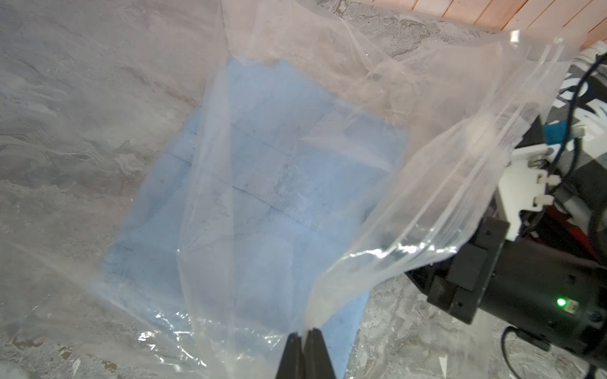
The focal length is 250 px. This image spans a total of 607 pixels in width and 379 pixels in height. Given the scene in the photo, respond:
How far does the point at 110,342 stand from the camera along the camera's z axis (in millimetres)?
197

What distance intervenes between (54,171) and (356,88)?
1.123 feet

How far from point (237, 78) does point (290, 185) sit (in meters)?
0.145

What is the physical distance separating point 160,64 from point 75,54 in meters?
0.085

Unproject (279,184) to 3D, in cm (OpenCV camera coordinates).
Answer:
(-2.6, -0.5, 27.1)

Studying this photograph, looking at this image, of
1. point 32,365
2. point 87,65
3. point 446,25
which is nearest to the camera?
point 32,365

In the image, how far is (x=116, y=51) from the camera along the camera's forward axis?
29.2cm

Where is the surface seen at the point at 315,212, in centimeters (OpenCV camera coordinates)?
(1.2, 2.4, 26.5)

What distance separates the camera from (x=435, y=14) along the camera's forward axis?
47.3 centimetres

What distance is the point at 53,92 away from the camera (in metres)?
0.261

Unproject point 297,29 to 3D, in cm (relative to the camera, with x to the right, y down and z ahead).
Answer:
(-0.8, -21.1, 36.3)

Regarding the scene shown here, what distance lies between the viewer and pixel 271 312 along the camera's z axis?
0.725 feet

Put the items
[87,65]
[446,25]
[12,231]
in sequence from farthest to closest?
[446,25]
[87,65]
[12,231]

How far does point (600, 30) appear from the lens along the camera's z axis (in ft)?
1.679

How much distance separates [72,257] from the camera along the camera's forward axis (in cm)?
21.3

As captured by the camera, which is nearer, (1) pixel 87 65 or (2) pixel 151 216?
(2) pixel 151 216

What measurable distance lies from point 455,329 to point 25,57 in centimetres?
52.5

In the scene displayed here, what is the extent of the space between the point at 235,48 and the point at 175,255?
24.8cm

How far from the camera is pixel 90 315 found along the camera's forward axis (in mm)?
201

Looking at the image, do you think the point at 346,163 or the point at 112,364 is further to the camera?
the point at 346,163

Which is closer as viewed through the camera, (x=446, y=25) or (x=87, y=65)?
(x=87, y=65)

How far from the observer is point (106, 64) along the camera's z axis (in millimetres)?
284

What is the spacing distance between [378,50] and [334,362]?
388mm
